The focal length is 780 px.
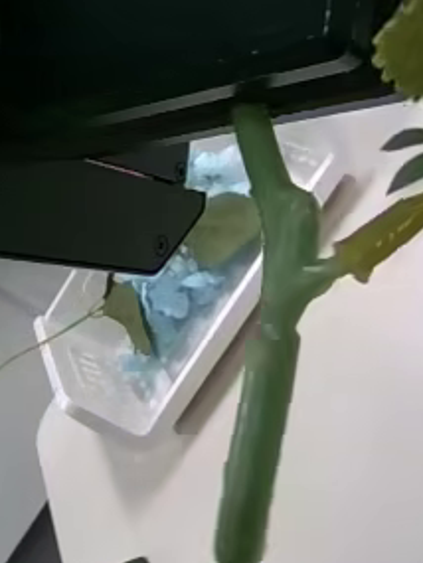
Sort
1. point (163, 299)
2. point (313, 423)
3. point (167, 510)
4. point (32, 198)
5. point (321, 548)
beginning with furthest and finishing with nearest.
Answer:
point (163, 299), point (167, 510), point (313, 423), point (321, 548), point (32, 198)

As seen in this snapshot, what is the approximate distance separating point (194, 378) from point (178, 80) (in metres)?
0.67

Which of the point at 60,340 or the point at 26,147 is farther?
the point at 60,340

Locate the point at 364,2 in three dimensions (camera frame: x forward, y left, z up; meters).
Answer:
(0.082, -0.015, 0.028)

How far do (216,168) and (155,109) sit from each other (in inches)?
30.74

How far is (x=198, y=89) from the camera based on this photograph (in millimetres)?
88

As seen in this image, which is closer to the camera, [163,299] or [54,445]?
[163,299]

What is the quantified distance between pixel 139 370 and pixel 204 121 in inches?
31.16

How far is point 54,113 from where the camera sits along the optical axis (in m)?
0.10

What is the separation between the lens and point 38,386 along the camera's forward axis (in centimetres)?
274.9

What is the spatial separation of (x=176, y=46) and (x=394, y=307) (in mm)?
550

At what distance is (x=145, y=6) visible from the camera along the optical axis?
0.297 ft

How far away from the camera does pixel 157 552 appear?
707 millimetres

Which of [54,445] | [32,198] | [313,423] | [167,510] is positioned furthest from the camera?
[54,445]

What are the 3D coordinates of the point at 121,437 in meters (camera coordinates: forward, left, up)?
(0.752, 0.088, -0.154)

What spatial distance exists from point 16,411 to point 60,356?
6.533 ft

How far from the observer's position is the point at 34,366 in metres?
2.72

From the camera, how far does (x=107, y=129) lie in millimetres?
100

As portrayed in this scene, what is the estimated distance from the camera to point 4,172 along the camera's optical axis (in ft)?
0.38

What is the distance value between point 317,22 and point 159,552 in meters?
0.69

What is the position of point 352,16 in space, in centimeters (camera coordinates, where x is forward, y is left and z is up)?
(8.1, -1.4, 2.6)

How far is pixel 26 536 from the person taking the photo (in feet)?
9.58
